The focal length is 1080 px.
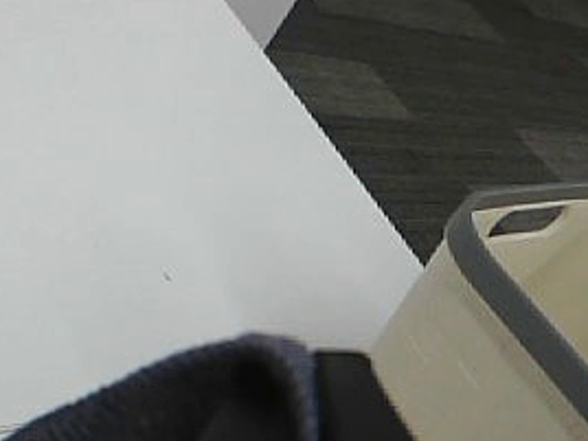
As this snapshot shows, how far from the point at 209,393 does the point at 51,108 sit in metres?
0.710

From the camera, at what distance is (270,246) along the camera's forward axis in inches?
32.23

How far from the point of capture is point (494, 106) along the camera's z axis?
316.5 cm

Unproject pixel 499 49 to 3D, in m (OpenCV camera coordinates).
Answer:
(0.677, -0.565, 3.538)

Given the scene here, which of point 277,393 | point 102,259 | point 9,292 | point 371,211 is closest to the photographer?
point 277,393

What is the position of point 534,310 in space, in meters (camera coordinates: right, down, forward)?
(0.112, 0.041, 0.507)

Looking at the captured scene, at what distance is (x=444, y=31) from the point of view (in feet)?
11.242

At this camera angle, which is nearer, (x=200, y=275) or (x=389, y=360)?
(x=389, y=360)

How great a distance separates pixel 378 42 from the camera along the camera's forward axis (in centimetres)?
308.4

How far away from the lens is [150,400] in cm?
12.4

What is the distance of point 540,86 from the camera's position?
346.1 cm

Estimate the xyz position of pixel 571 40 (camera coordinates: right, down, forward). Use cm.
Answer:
(103.6, -67.2, 400.5)

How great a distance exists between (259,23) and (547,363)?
41.33 inches

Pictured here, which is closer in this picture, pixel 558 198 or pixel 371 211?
pixel 558 198

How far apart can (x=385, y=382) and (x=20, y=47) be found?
43.2 centimetres

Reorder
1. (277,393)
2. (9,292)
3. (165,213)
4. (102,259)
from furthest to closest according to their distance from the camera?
(165,213) → (102,259) → (9,292) → (277,393)

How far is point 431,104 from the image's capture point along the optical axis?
9.632 feet

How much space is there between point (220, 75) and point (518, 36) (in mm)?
2945

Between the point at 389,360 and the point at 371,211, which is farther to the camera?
the point at 371,211

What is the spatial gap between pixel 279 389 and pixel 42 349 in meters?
0.538

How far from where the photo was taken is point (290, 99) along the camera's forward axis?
1016mm

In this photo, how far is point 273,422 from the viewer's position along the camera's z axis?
101 millimetres

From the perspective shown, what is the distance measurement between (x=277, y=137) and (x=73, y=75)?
0.193 meters
